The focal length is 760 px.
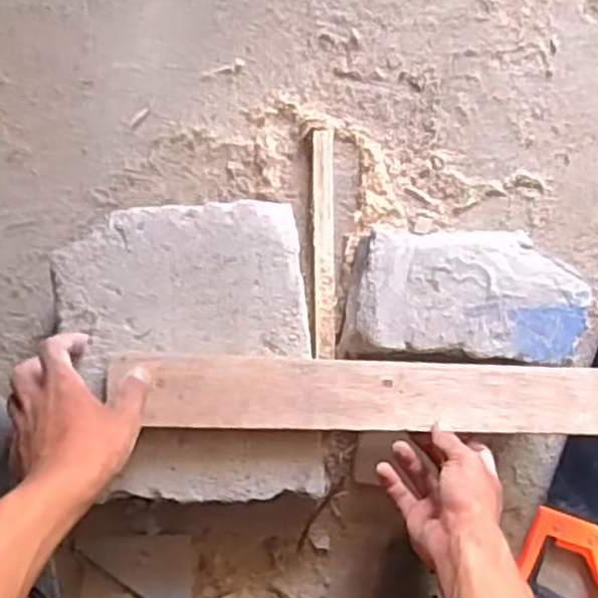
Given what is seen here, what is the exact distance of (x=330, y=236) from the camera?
70.9cm

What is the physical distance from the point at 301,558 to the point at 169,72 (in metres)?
0.456

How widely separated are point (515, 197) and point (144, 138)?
0.349 meters

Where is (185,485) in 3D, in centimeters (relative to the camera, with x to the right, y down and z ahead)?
(-9.1, 15.5, 61.5)

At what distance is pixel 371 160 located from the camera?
0.727m

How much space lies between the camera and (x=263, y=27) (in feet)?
2.422

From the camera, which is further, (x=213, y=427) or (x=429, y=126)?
(x=429, y=126)

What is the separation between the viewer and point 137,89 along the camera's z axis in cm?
72.4

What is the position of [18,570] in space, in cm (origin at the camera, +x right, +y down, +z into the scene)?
(-14.7, 14.6, 40.3)

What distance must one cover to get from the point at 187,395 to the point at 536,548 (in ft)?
1.157

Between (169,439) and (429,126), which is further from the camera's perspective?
(429,126)

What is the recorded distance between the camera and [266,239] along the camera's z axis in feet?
2.110

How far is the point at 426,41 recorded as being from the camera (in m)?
0.747

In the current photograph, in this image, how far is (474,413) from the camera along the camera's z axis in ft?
2.030

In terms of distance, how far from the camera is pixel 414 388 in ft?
2.047

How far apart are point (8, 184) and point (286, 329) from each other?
0.278 metres

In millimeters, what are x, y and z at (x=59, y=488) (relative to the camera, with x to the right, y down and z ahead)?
(-144, 118, 466)

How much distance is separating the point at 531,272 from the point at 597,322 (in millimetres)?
124

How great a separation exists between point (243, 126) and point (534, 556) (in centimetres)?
48.0

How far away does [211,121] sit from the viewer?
0.725 m
